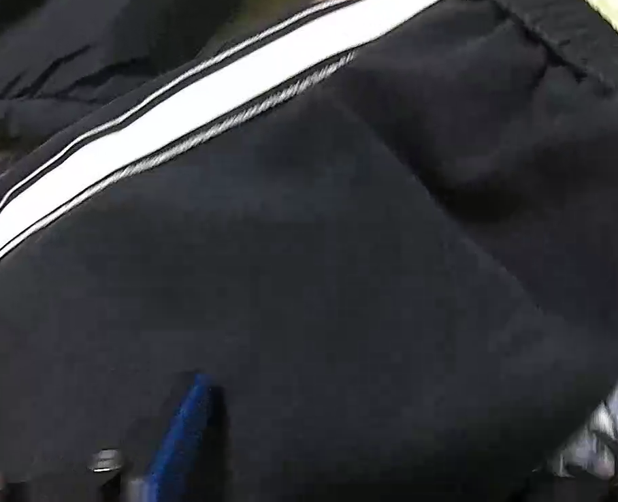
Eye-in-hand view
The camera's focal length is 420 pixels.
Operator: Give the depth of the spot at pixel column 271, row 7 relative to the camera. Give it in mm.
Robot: 371
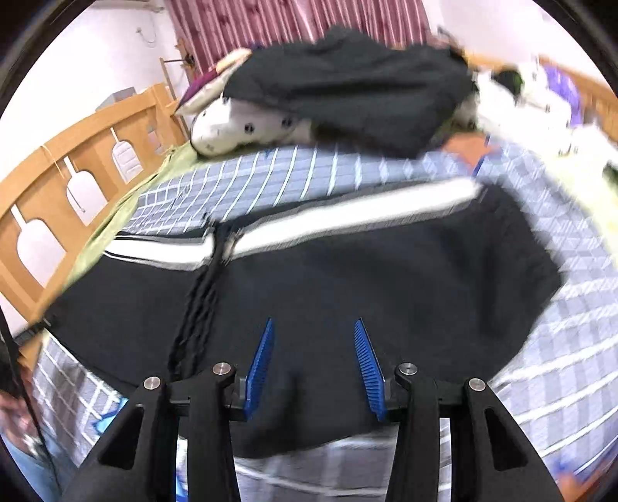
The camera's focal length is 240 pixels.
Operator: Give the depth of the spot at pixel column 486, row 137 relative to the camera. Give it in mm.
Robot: 364
